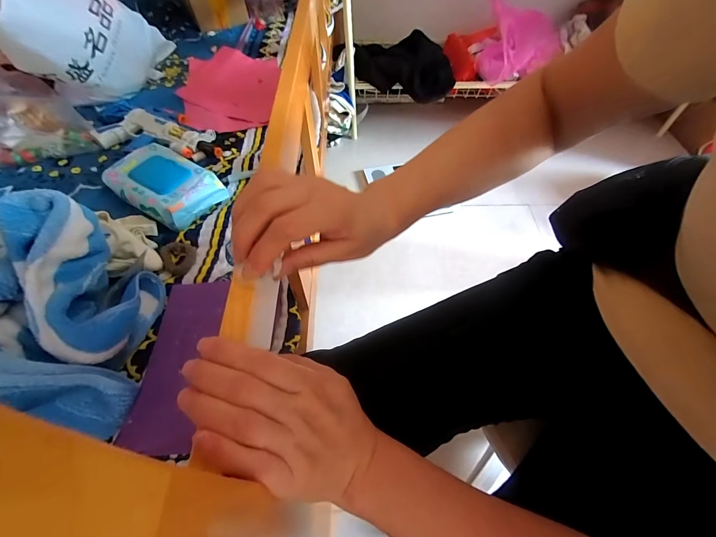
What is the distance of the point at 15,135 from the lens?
0.598 m

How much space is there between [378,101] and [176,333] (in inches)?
49.67

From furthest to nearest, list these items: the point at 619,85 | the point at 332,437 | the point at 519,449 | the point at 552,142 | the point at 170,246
the point at 170,246 → the point at 519,449 → the point at 552,142 → the point at 619,85 → the point at 332,437

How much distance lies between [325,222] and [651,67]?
25.5 cm

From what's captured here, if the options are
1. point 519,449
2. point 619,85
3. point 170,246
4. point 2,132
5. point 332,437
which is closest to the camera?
point 332,437

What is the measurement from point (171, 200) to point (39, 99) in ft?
1.480

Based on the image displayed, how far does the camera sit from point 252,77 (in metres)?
0.761

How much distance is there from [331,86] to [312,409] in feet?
3.584

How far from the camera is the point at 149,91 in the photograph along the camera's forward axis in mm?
763

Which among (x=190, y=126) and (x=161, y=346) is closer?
(x=161, y=346)

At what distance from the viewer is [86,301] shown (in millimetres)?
377

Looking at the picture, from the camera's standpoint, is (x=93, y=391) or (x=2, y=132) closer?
(x=93, y=391)

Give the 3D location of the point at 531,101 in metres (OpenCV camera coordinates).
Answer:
(0.158, -0.151, 0.305)

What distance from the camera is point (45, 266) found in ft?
1.098

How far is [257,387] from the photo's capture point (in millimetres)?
186

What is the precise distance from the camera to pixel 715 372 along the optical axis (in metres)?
0.242

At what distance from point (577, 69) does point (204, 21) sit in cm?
97.0

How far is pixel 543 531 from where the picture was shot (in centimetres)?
20.2

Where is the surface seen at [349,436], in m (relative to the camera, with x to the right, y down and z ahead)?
(-0.005, 0.111, 0.222)

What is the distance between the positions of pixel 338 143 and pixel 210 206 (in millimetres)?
775

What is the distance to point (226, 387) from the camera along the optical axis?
0.180 metres

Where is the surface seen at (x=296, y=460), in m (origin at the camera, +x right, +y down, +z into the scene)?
(-0.035, 0.109, 0.192)

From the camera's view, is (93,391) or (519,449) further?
(519,449)
